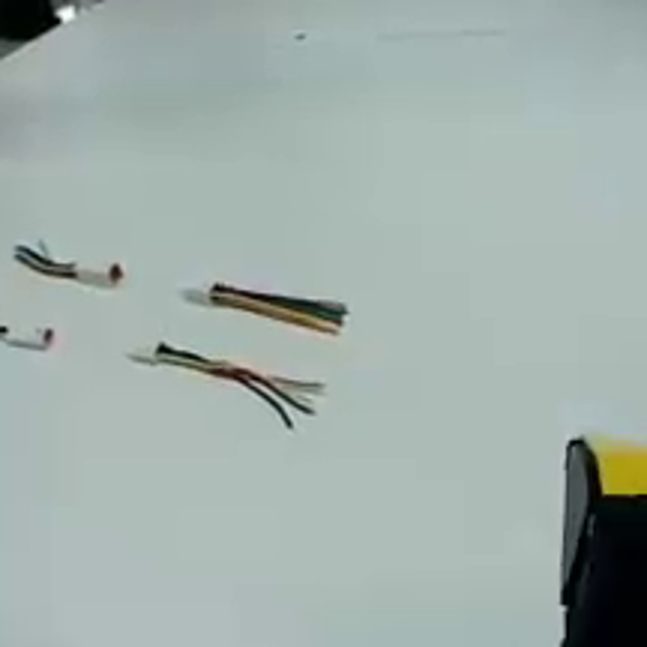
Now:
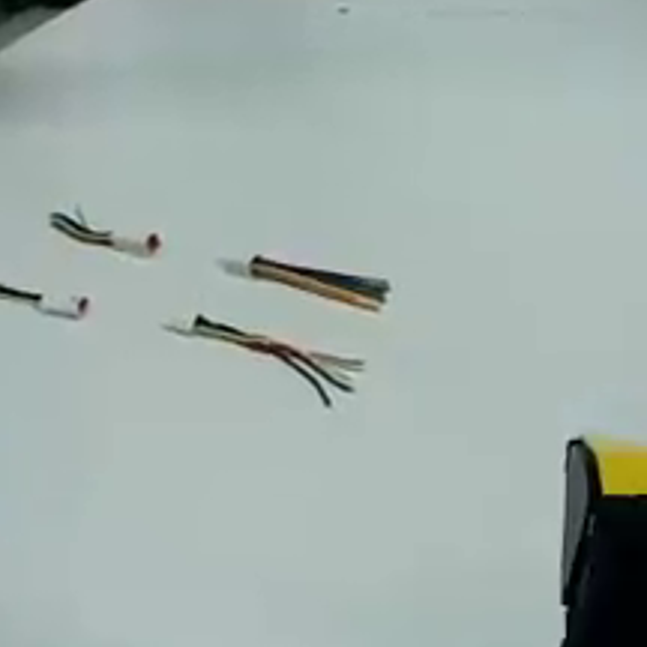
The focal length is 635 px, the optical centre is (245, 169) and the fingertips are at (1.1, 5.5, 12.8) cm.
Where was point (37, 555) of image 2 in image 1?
[16, 580]
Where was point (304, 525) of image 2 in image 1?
[273, 546]
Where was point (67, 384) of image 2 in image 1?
[38, 414]
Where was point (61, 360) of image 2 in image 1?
[31, 391]
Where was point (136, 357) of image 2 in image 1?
[103, 386]
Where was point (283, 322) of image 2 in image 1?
[244, 347]
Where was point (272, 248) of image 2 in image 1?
[232, 276]
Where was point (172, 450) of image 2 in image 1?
[140, 476]
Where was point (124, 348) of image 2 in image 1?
[90, 378]
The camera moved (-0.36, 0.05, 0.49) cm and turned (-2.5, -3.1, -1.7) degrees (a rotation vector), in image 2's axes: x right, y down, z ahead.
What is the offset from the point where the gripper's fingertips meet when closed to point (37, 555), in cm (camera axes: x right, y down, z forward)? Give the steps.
Match in image 1: (16, 580)
Lens distortion: too large to triangulate
Depth by eye ≈ 18.7 cm
Right of the camera ≈ -7.4 cm
Down from the camera ≈ 13.8 cm
From the fingertips = (right, down, depth) − fingertips = (-7.4, 13.8, 18.7) − (1.1, 5.5, 12.8) = (-8.5, 8.3, 5.9) cm
Between the fingers? no
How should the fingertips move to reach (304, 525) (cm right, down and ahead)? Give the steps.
Match in image 1: (273, 546)
Lens distortion: too large to triangulate
Depth by eye ≈ 18.2 cm
Right of the camera ≈ 1.9 cm
Down from the camera ≈ 11.5 cm
From the fingertips = (right, down, depth) − fingertips = (1.9, 11.5, 18.2) − (1.1, 5.5, 12.8) = (0.8, 6.0, 5.4) cm
Between the fingers? no
